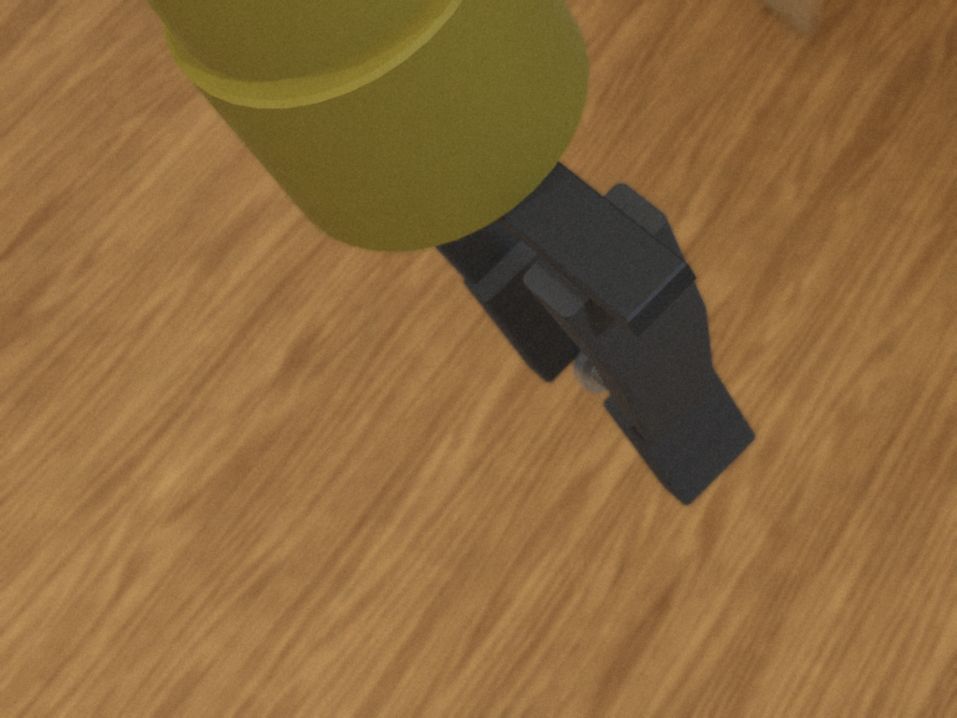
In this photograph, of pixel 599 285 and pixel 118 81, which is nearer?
pixel 599 285

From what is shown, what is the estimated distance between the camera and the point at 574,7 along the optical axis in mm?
2081

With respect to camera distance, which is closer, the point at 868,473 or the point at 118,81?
the point at 868,473

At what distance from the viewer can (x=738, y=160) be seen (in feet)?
6.345

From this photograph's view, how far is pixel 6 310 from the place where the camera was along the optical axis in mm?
1809

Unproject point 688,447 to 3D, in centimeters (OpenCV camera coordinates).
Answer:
(4.4, 1.8, 46.8)

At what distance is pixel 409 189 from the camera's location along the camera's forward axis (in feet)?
1.232

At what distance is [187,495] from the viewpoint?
167.5 cm

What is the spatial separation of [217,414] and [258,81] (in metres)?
1.384

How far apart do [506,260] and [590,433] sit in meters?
1.240

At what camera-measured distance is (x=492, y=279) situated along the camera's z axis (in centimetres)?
48.2

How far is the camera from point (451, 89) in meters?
0.361

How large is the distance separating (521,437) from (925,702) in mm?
368

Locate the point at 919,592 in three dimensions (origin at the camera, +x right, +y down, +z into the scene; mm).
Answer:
(317, 168, 1612)

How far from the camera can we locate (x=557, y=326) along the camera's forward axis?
500mm

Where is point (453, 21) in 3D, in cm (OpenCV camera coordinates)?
(-0.4, -5.3, 35.3)

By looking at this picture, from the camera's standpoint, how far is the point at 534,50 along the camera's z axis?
37.3 centimetres

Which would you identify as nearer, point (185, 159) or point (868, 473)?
point (868, 473)

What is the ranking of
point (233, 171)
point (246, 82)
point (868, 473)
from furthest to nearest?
1. point (233, 171)
2. point (868, 473)
3. point (246, 82)

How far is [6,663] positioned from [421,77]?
1.282 meters

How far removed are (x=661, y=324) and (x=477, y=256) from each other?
3.36 inches

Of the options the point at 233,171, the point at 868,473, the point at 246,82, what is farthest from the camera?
the point at 233,171
